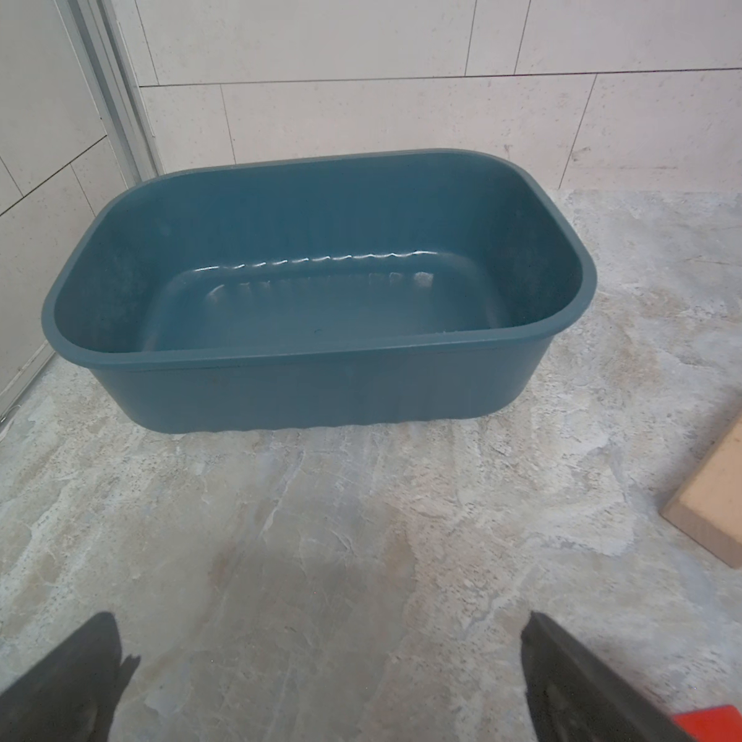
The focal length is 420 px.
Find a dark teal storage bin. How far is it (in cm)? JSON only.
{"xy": [357, 289], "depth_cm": 28.7}
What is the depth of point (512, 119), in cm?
35.2
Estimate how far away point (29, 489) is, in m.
0.196
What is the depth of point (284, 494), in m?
0.188
